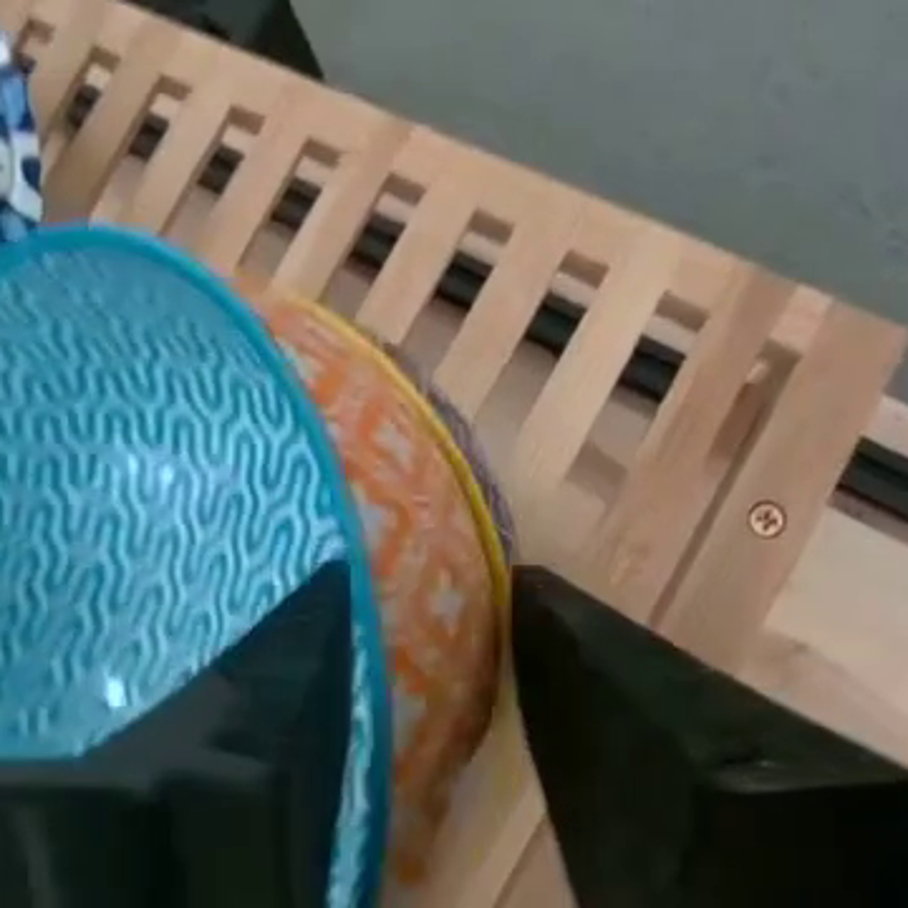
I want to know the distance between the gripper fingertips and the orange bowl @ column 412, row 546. 0.011 m
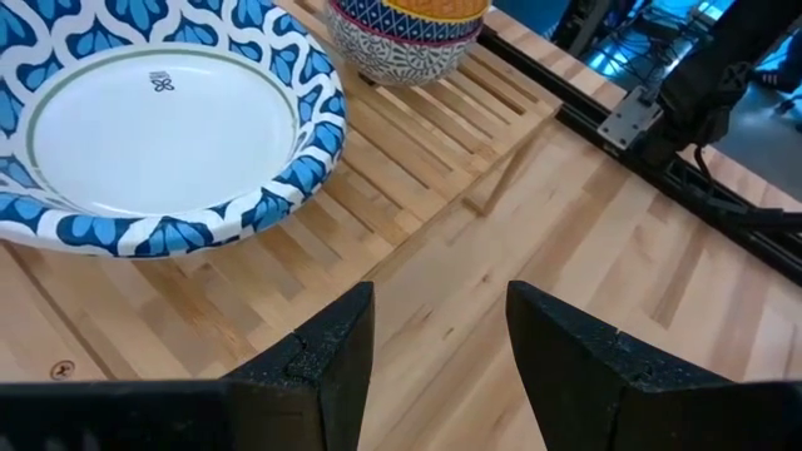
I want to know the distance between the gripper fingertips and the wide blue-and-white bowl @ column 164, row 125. 0.207 m
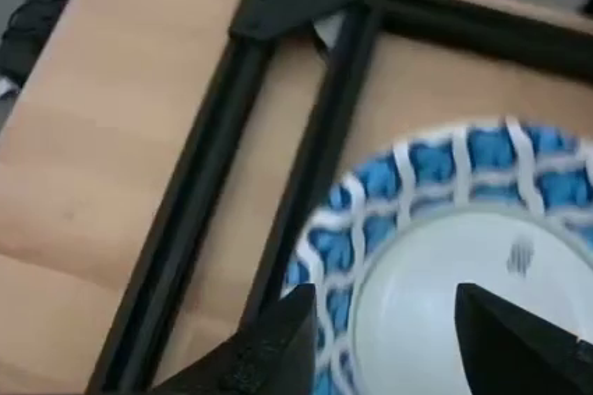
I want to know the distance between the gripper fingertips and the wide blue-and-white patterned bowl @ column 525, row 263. 0.144 m
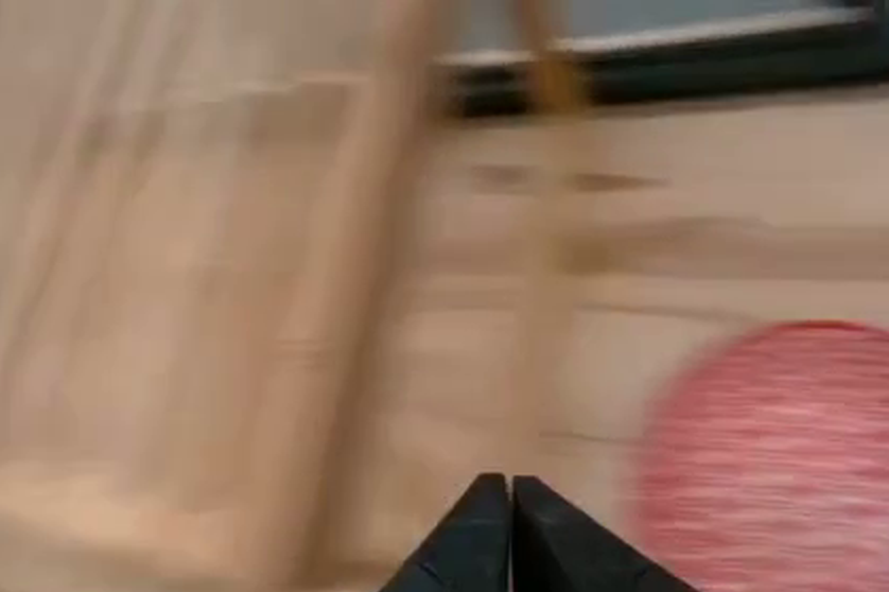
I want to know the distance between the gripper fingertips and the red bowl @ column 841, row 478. 0.222 m
